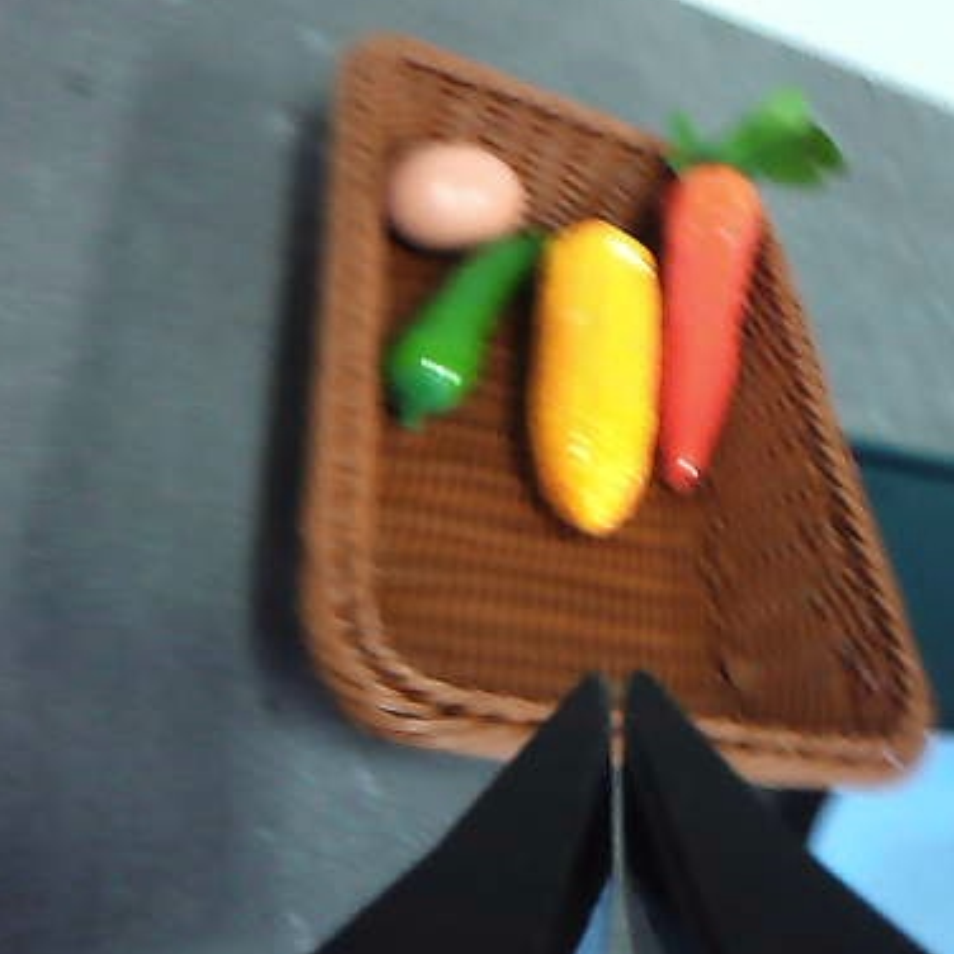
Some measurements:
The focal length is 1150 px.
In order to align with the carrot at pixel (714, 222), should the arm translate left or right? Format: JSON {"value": "right"}
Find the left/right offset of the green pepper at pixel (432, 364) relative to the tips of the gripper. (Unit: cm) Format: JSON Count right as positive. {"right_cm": -6}
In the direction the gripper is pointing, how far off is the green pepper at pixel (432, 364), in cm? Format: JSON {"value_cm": 26}
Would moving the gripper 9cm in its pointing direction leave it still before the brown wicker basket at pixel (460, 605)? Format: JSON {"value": true}
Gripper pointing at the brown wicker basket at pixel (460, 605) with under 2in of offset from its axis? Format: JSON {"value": false}
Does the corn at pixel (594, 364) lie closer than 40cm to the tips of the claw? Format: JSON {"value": true}
